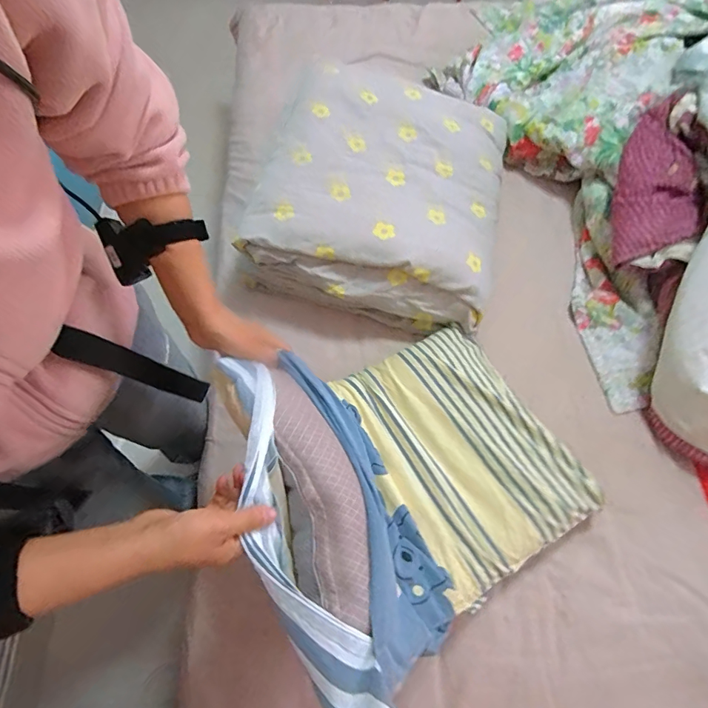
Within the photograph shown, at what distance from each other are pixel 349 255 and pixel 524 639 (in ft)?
2.348

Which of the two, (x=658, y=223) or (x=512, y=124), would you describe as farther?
(x=512, y=124)

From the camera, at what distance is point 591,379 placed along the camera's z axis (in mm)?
908

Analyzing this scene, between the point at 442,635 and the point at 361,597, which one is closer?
the point at 361,597

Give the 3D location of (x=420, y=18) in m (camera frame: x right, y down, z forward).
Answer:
(0.216, -1.090, 1.405)

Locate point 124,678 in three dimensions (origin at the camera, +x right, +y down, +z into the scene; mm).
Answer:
(-558, 786, 1048)

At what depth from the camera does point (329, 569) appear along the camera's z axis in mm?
408

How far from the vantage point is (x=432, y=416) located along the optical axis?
0.780m

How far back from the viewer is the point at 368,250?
2.628 ft

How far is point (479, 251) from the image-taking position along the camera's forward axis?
0.882 metres

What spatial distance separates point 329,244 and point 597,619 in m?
0.789

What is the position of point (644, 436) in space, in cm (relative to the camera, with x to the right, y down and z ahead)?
(57.2, 16.3, 85.0)

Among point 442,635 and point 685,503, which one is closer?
point 442,635

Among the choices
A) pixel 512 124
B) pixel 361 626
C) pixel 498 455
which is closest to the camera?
pixel 361 626

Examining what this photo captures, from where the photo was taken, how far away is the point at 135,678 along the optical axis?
3.452ft

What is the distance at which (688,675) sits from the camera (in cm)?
67.2

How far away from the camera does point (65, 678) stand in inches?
39.71

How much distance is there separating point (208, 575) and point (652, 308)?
99.8 centimetres

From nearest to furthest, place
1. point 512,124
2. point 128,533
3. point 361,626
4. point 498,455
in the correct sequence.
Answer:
1. point 128,533
2. point 361,626
3. point 498,455
4. point 512,124

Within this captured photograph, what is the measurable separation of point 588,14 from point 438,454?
4.826 ft

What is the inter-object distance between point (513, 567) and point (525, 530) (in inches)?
2.34

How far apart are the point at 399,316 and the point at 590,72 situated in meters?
0.954

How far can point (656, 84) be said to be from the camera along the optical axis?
1.110 meters
